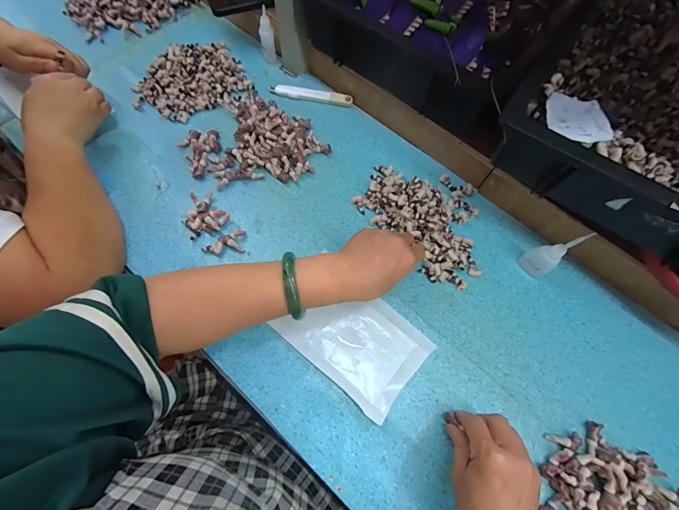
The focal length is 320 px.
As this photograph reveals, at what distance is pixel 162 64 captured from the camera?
0.53 meters

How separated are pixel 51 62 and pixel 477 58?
0.58 metres

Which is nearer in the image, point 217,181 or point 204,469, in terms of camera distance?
point 204,469

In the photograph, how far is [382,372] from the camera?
1.278ft

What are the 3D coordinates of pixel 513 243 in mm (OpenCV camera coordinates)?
(246, -16, 458)

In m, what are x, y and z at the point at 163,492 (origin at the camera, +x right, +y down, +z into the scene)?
(-0.120, 0.162, 0.222)

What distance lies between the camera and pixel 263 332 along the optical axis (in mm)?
403

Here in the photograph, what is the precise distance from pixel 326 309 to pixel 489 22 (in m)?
0.43

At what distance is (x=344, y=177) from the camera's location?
0.49 metres

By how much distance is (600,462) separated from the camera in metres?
0.34

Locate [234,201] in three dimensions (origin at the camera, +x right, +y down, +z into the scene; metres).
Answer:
(-0.152, -0.077, 0.469)

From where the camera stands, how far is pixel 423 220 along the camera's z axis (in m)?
0.45

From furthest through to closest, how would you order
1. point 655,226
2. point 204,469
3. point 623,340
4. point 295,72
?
point 295,72, point 623,340, point 655,226, point 204,469

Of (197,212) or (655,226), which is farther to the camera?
(197,212)

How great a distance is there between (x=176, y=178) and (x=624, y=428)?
0.66 m

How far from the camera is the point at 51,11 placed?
60.7 centimetres

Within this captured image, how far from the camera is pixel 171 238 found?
0.45 metres

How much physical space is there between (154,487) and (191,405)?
28.9 centimetres

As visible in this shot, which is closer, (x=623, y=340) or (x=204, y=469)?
(x=204, y=469)

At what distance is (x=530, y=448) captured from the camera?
0.37 metres

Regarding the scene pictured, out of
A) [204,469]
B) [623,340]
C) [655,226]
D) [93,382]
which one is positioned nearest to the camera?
[93,382]

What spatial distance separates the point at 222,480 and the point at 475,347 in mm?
309

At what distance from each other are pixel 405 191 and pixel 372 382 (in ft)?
0.83
